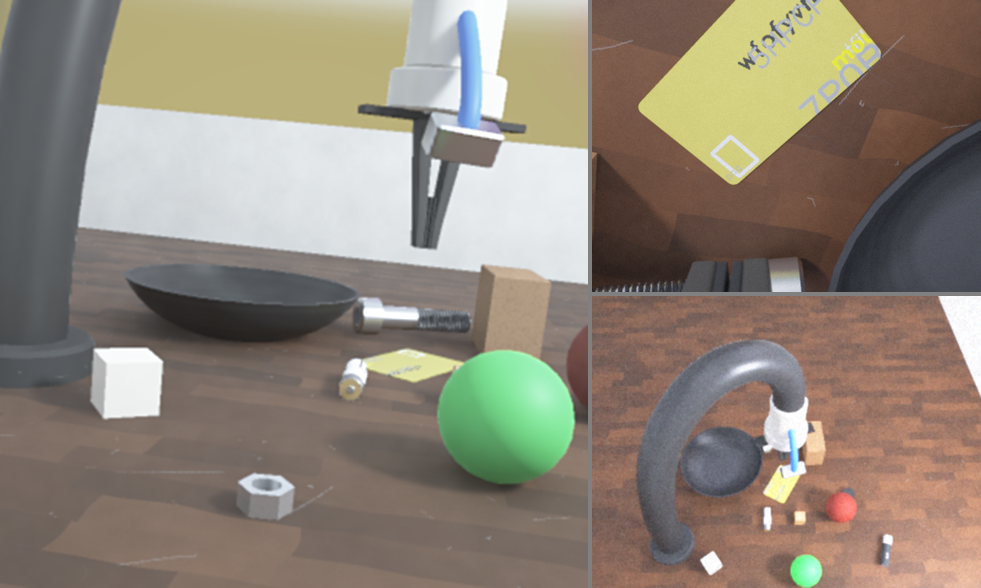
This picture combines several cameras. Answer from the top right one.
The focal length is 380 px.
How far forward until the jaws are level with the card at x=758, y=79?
It's 3.3in.

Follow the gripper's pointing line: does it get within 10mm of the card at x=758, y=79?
nope

